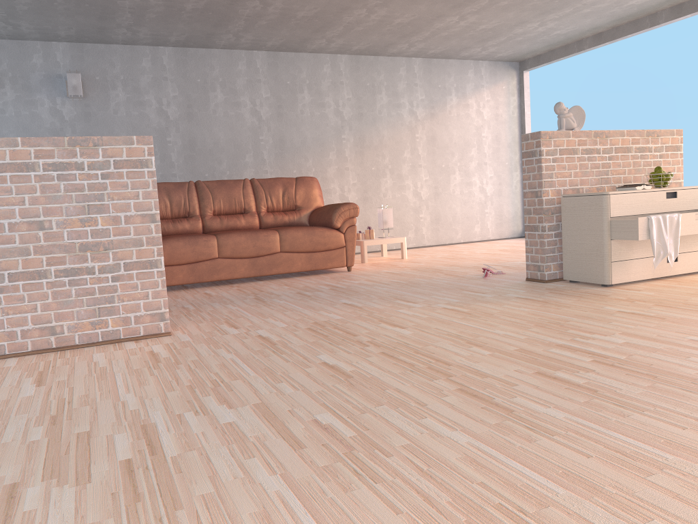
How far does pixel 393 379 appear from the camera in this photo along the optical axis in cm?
218

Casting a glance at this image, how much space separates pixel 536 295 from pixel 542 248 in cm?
61

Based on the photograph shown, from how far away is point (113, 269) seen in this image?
3106mm

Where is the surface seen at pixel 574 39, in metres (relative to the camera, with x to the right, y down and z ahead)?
(2.76, -2.72, 7.40)

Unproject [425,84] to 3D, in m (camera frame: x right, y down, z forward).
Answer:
(1.00, -2.33, 7.92)

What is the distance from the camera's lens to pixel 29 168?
292cm

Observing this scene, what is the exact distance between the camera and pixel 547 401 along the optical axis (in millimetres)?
1854

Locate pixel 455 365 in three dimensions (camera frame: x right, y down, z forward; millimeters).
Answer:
(409, 396, 2318)

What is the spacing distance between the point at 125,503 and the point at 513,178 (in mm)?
7959

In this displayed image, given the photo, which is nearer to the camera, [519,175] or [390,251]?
[390,251]

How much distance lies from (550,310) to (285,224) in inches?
131

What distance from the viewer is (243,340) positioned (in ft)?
9.82

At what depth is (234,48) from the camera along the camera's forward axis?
6858 millimetres

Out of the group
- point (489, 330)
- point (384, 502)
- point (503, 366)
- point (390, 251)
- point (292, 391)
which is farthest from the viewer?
point (390, 251)

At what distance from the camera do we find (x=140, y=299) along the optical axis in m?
3.17

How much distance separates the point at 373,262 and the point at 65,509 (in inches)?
207

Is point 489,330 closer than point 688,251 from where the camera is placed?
Yes

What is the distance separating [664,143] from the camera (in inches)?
183

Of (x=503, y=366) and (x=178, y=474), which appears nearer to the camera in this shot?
(x=178, y=474)

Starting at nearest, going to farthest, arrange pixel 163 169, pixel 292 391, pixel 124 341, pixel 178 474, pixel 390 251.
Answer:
pixel 178 474 → pixel 292 391 → pixel 124 341 → pixel 163 169 → pixel 390 251

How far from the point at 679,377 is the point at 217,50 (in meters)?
6.13

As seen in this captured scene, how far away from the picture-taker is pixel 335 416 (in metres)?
1.84

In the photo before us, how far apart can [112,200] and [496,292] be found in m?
2.42
